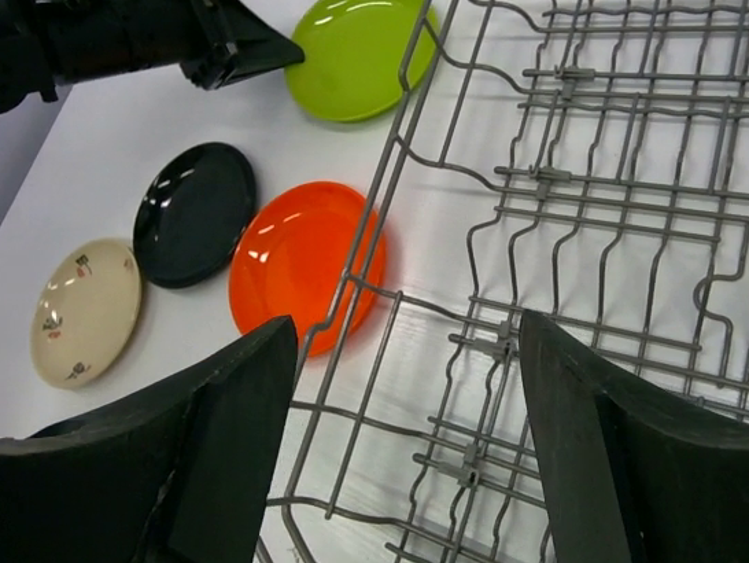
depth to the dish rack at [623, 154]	37.2 centimetres.
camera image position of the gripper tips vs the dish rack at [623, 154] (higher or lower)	Lower.
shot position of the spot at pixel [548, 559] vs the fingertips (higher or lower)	Lower.
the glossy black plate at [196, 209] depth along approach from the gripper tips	29.2 centimetres.
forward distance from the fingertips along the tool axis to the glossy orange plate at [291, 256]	21.6 centimetres.
